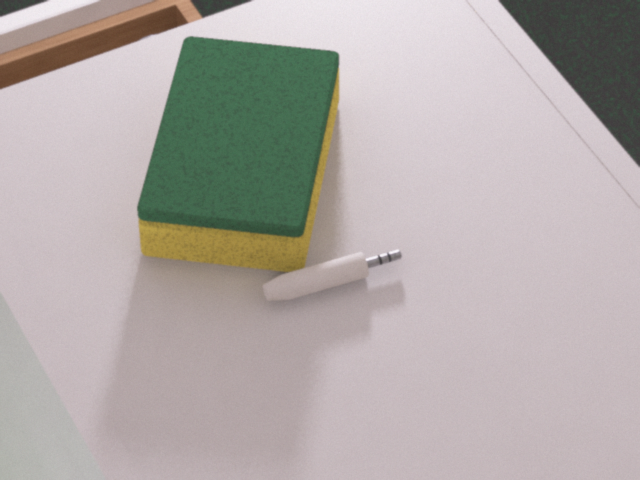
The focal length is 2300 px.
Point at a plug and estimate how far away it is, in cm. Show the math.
Location: (324, 275)
Edges: (264, 293), (400, 254)
Apparent span = √((400 - 264)² + (293 - 254)²) = 141 px
Actual span ≈ 5.2 cm
Distance from the camera = focal length · actual span / apparent span = 2300 · 5.2 / 141 = 84.8 cm
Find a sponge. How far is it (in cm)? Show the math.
Location: (240, 154)
Edges: (157, 136), (324, 170)
Apparent span = √((324 - 157)² + (170 - 136)²) = 170 px
Actual span ≈ 6.2 cm
Distance from the camera = focal length · actual span / apparent span = 2300 · 6.2 / 170 = 83.9 cm
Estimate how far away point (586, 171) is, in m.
0.856
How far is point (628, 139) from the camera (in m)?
2.698
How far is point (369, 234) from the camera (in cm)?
83.6
